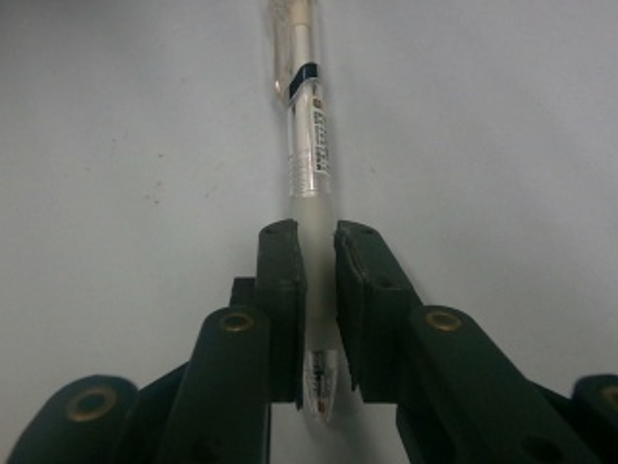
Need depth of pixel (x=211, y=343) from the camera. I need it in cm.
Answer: About 6.3 cm
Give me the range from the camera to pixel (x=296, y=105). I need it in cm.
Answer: About 11.0 cm
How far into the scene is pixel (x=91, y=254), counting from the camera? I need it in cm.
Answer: About 12.3 cm
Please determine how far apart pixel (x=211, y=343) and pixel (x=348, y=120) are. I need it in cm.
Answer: About 9.2 cm
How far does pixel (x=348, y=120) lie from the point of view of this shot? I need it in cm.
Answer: About 13.3 cm
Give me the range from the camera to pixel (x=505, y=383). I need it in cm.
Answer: About 5.7 cm
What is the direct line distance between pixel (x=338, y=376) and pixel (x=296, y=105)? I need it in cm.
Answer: About 6.8 cm
